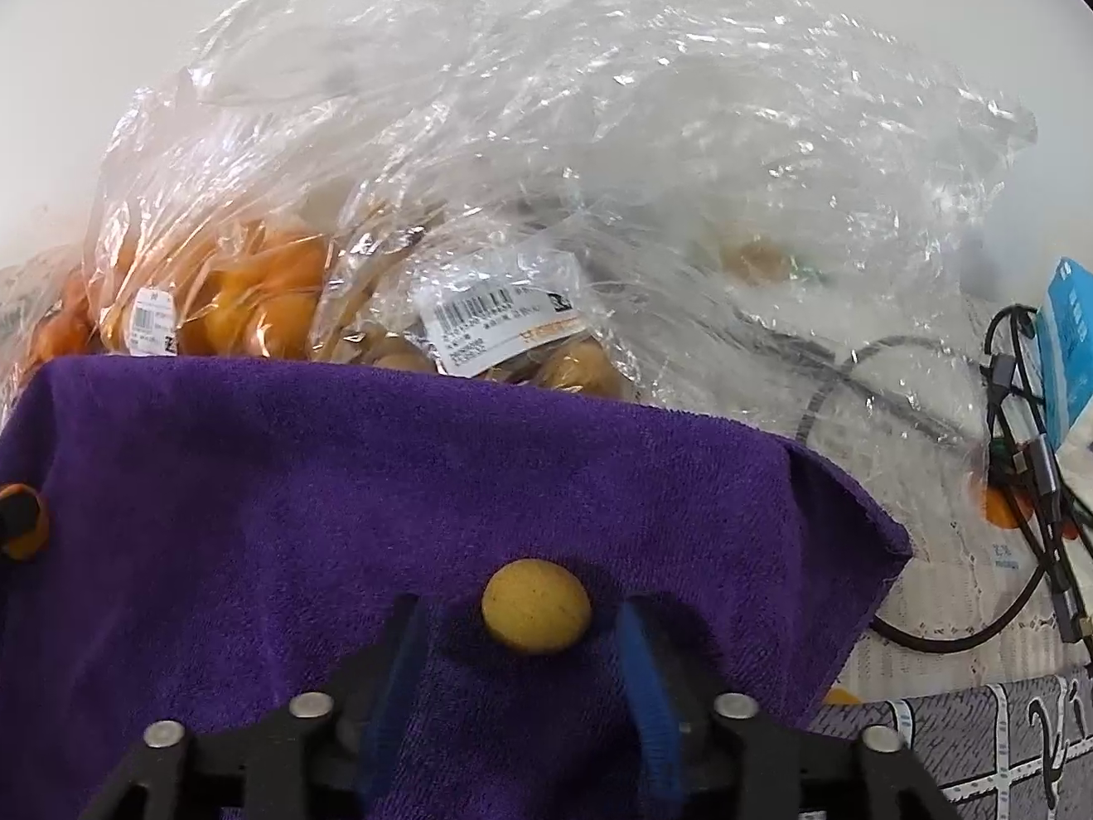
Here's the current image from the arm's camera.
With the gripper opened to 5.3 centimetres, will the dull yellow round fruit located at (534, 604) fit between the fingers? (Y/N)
Y
